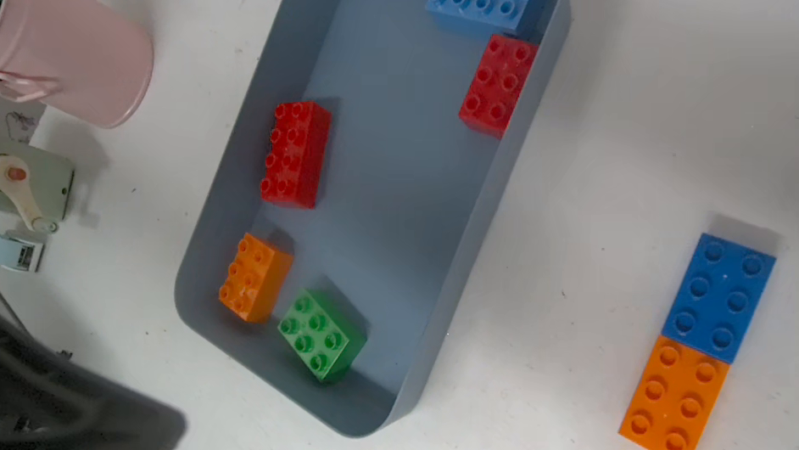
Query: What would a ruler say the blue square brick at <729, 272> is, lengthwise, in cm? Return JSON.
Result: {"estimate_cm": 4.8}
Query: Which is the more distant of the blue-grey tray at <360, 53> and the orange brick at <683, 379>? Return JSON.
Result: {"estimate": "blue-grey tray"}
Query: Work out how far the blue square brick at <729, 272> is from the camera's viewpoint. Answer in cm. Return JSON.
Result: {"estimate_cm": 25.8}
